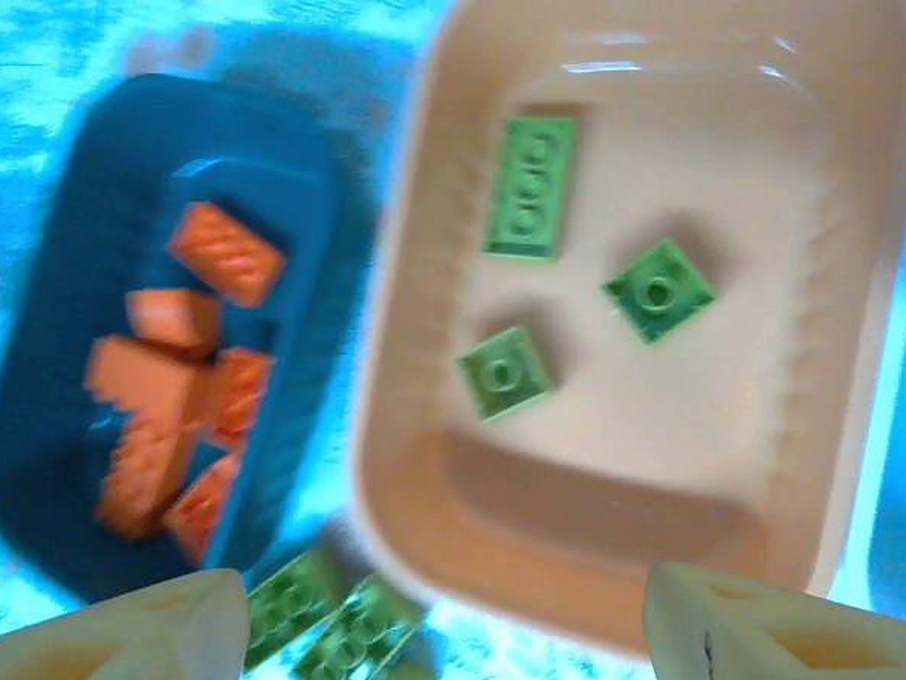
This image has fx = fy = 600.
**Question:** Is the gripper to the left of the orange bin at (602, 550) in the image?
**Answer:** Yes.

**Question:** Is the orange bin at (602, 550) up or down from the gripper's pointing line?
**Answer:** down

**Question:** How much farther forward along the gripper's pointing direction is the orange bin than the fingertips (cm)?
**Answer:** 12.3

